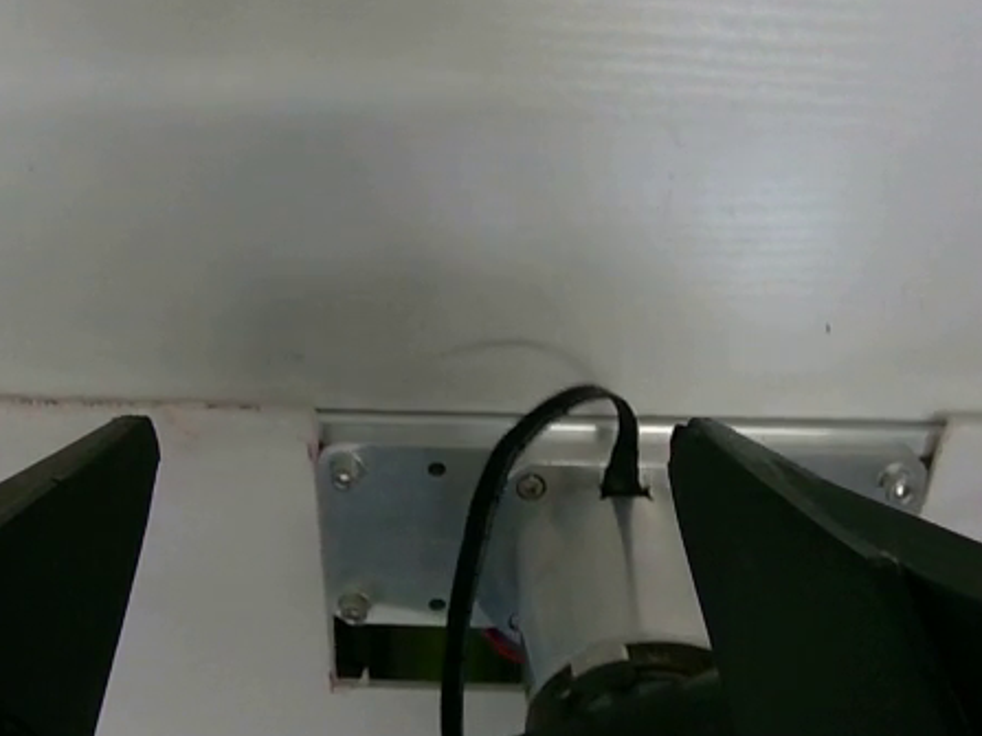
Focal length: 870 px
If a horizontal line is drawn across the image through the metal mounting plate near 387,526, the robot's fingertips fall above it.
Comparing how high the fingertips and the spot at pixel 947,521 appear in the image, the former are higher.
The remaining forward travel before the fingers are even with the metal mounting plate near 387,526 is 4.4 cm.
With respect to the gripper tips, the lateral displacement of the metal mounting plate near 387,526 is 0.9 cm left.
